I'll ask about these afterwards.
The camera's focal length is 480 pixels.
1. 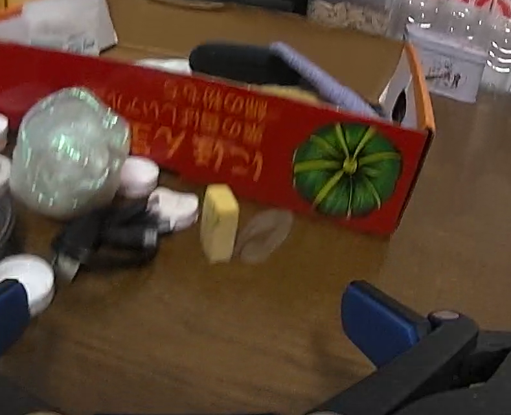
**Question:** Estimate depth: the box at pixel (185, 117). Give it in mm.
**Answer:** It's about 262 mm away.

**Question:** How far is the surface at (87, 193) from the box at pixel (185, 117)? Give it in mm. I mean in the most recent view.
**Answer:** Looks like 75 mm.

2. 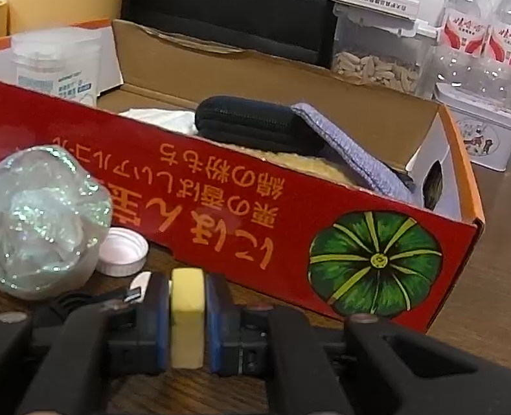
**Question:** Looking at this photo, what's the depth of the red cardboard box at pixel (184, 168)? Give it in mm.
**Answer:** I'd say 214 mm.

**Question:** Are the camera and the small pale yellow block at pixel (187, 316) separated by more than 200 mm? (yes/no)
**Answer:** No

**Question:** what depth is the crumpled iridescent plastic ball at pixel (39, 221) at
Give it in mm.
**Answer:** Looks like 169 mm.

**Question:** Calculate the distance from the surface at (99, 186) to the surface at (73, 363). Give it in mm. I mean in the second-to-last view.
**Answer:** About 86 mm apart.

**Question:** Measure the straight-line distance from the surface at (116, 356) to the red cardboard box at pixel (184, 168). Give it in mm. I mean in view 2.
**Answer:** About 134 mm, straight-line.

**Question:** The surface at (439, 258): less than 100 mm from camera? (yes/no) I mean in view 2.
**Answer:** No

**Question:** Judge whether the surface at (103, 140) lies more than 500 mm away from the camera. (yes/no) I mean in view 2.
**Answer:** No

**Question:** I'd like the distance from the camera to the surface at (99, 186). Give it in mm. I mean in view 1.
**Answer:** Roughly 218 mm.

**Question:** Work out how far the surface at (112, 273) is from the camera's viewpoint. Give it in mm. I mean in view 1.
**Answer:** 217 mm, roughly.

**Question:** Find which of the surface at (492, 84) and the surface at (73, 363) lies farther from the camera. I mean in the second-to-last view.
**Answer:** My answer is the surface at (492, 84).

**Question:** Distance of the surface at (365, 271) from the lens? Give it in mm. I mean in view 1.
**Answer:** The depth is 249 mm.

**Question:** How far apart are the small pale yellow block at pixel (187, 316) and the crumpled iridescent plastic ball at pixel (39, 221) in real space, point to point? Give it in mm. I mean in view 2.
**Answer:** It's about 91 mm.

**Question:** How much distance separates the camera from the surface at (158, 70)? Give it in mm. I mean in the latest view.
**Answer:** Roughly 441 mm from the viewpoint.

